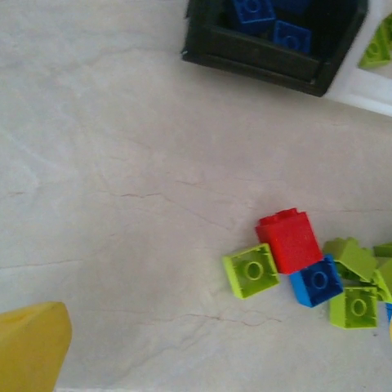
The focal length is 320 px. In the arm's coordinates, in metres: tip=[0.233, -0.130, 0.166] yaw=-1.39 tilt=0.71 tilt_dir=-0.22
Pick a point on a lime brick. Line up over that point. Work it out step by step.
Lime brick: pixel (250, 270)
Going straight down, the gripper lands at: (161, 282)
Error right in the picture ≈ 0.062 m
Error up in the picture ≈ 0.008 m
Picture right, in the arm's axes = (cos(yaw), sin(yaw)) = (cos(-1.39), sin(-1.39)) = (0.180, -0.984)
Picture up, in the arm's axes = (-sin(yaw), cos(yaw)) = (0.984, 0.180)
Move = error right * picture right + error up * picture up = 0.062 * (0.180, -0.984) + 0.008 * (0.984, 0.180) = (0.019, -0.060) m
Target = tip + move = (0.233, -0.130) + (0.019, -0.060) = (0.252, -0.190) m
Distance to move = sqrt(0.019^2 + (-0.060)^2) = 0.063 m
Already lined up (within 0.02 m)? 0.063 >= 0.02, so no
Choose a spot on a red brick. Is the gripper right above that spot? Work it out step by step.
Red brick: pixel (291, 239)
Going straight down, the gripper lands at: (161, 282)
Error right in the picture ≈ 0.087 m
Error up in the picture ≈ 0.030 m
Picture right, in the arm's axes = (cos(yaw), sin(yaw)) = (cos(-1.39), sin(-1.39)) = (0.180, -0.984)
Picture up, in the arm's axes = (-sin(yaw), cos(yaw)) = (0.984, 0.180)
Move = error right * picture right + error up * picture up = 0.087 * (0.180, -0.984) + 0.030 * (0.984, 0.180) = (0.045, -0.080) m
Target = tip + move = (0.233, -0.130) + (0.045, -0.080) = (0.278, -0.210) m
Distance to move = sqrt(0.045^2 + (-0.080)^2) = 0.092 m
Lined up (within 0.02 m)? 0.092 >= 0.02, so no
